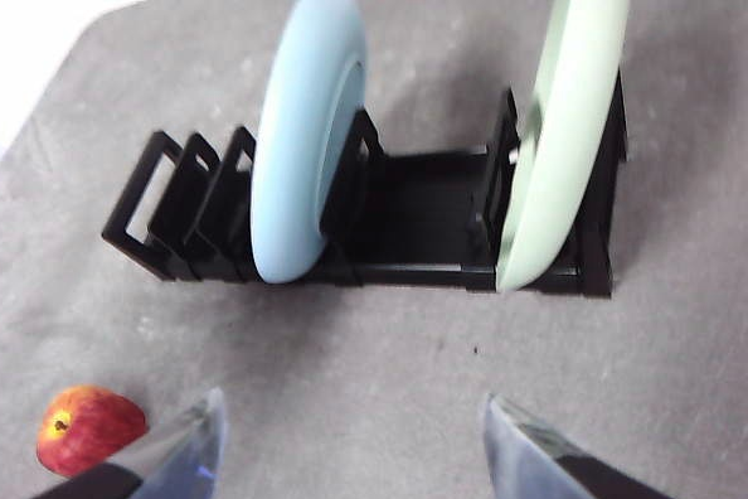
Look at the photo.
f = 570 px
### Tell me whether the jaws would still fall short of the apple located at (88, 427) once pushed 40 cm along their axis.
No.

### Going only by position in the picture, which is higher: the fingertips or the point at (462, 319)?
The point at (462, 319).

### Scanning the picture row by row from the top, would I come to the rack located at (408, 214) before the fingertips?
Yes.

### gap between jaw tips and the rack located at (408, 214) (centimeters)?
Approx. 32.7 cm.

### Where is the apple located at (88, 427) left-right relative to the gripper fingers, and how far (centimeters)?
Left by 19.1 cm.

